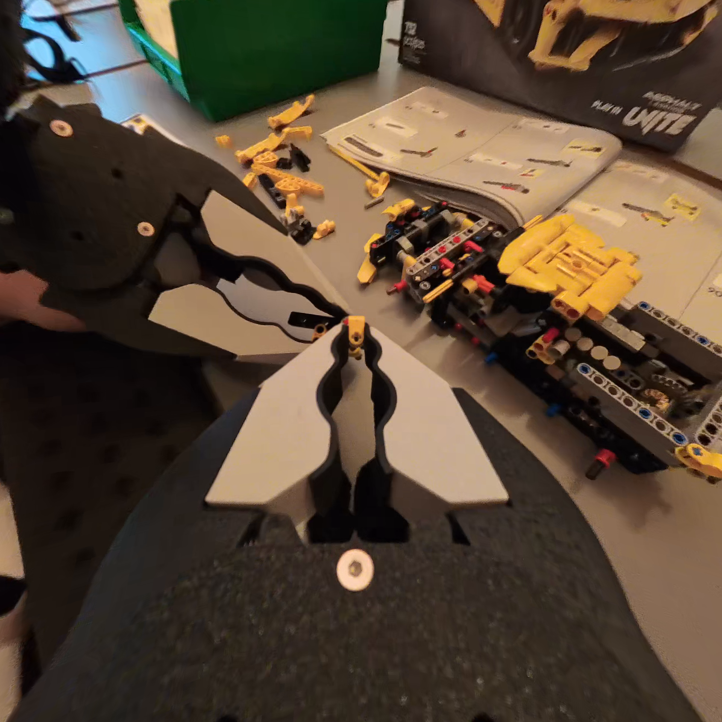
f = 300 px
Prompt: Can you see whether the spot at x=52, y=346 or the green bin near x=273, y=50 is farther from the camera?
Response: green bin near x=273, y=50

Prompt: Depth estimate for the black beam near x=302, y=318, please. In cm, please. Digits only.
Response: 19.8

